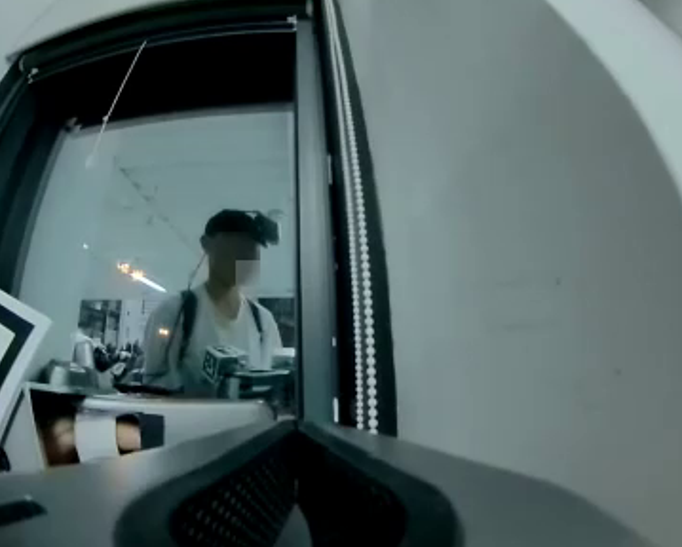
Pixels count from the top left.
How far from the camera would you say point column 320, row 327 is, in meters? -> 0.291
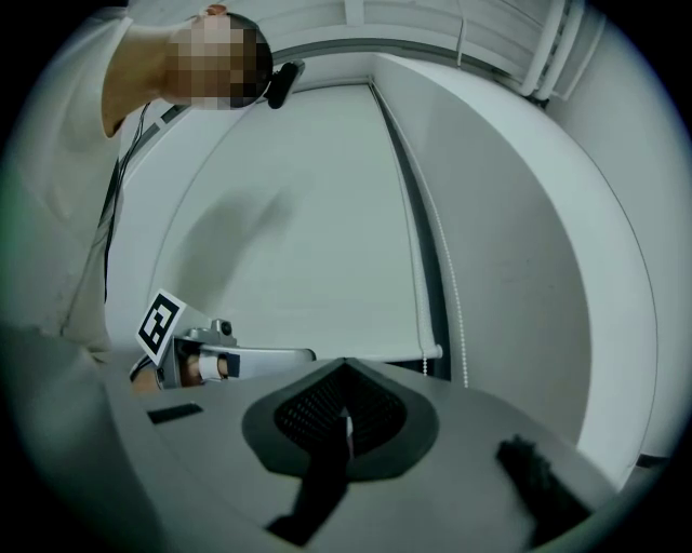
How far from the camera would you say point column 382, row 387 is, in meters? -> 0.069
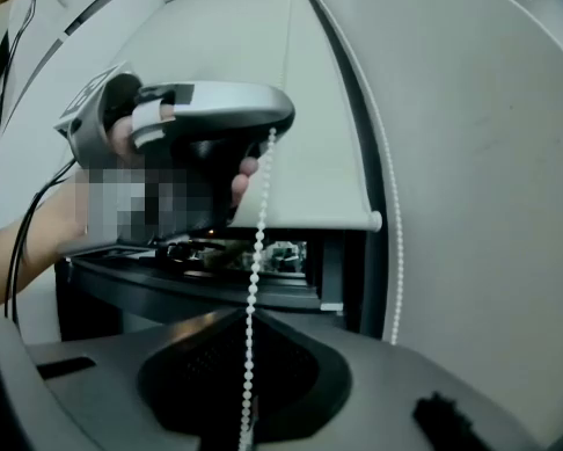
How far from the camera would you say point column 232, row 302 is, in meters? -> 0.259
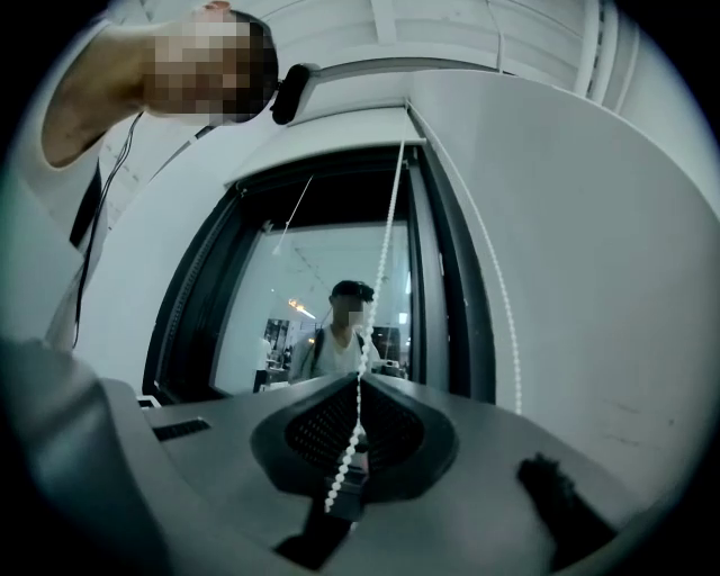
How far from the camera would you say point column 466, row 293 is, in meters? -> 0.212
